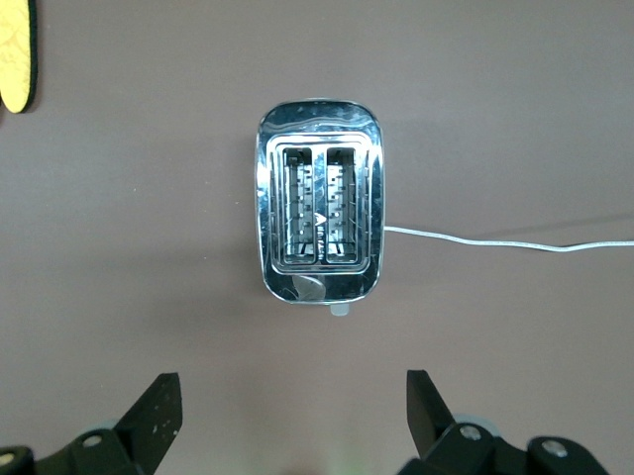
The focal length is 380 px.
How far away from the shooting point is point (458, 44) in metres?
0.604

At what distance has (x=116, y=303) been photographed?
2.166 ft

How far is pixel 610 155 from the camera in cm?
62.7

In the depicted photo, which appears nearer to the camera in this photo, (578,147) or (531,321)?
(578,147)

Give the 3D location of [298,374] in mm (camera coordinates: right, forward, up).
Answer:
(-37, 682, -242)

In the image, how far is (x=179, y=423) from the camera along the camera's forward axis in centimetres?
16.8

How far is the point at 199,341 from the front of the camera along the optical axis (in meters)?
0.671

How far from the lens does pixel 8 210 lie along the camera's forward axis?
63.5 centimetres

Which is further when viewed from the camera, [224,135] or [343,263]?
[224,135]

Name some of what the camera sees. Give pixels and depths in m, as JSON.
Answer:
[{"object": "toaster", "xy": [319, 204], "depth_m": 0.462}]

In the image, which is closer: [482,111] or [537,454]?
[537,454]

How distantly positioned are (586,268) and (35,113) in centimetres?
95.7

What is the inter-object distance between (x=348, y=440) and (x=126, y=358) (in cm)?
42.7

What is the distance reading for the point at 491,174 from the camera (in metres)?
0.632

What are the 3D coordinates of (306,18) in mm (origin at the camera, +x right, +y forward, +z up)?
(-20, 597, 347)

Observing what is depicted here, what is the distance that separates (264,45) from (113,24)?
0.785 ft

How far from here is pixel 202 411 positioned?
690mm

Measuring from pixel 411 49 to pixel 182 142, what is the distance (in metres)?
0.397
